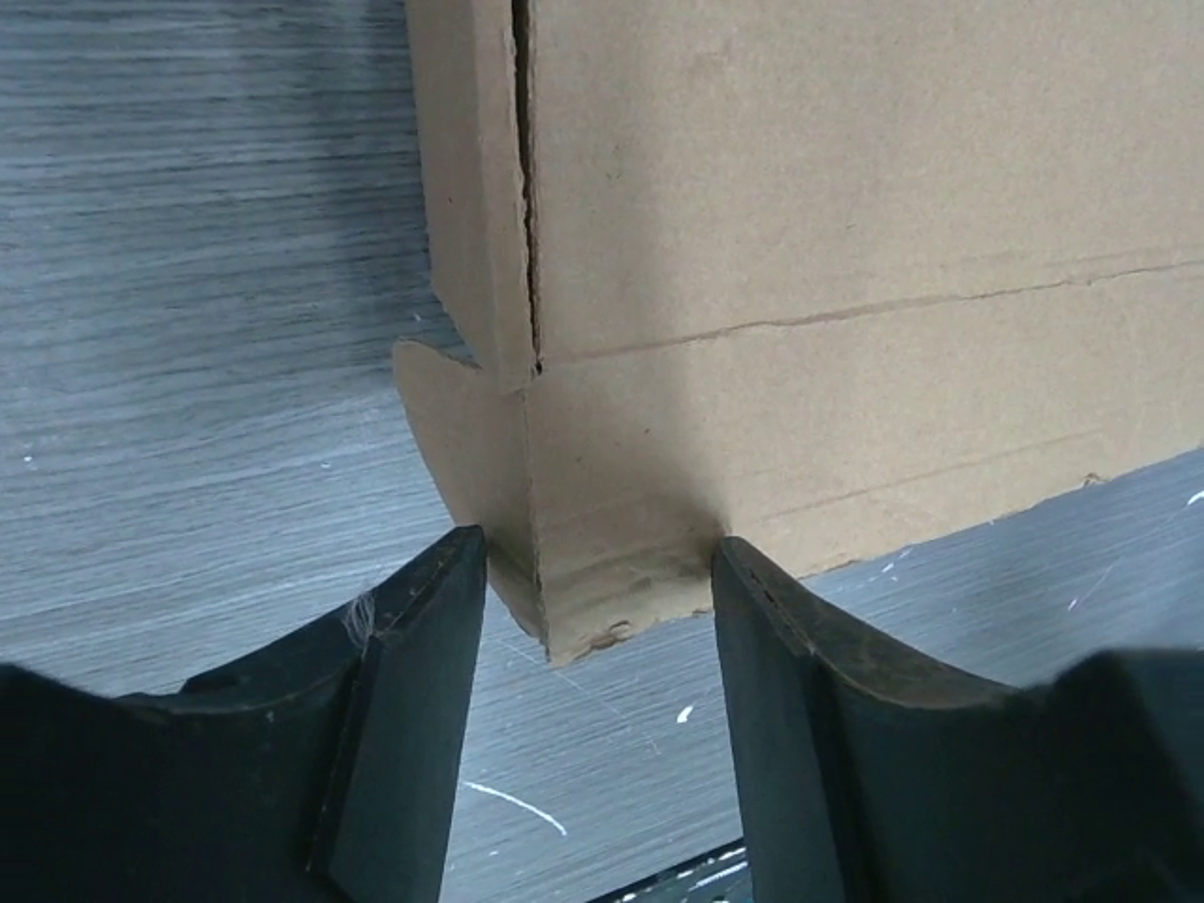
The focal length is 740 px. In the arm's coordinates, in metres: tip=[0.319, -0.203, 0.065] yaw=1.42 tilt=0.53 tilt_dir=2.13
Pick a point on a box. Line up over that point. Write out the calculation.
Box: at (824, 281)
Where the gripper would land: (591, 539)
Error right in the picture ≈ 0.041 m
Error up in the picture ≈ 0.051 m
Picture right, in the arm's axes = (cos(yaw), sin(yaw)) = (cos(1.42), sin(1.42)) = (0.150, 0.989)
Picture up, in the arm's axes = (-sin(yaw), cos(yaw)) = (-0.989, 0.150)
Move = error right × picture right + error up × picture up = 0.041 × (0.150, 0.989) + 0.051 × (-0.989, 0.150) = (-0.044, 0.048) m
Target = tip + move = (0.319, -0.203) + (-0.044, 0.048) = (0.275, -0.155) m
Length of the move = √((-0.044)² + 0.048²) = 0.065 m
Already lined up (within 0.02 m)? 0.065 ≥ 0.02, so no
